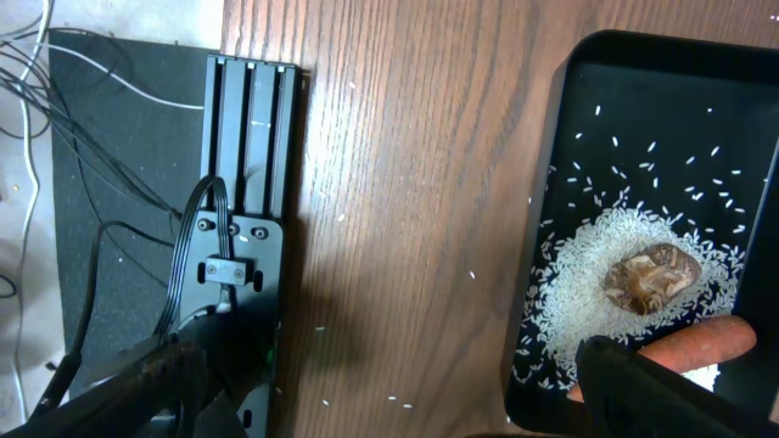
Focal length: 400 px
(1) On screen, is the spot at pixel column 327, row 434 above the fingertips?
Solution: No.
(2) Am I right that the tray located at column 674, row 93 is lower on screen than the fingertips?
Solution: No.
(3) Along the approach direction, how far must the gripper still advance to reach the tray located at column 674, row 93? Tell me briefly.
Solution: Approximately 210mm.
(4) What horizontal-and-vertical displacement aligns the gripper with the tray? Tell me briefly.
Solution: 195mm to the right and 32mm up, roughly.
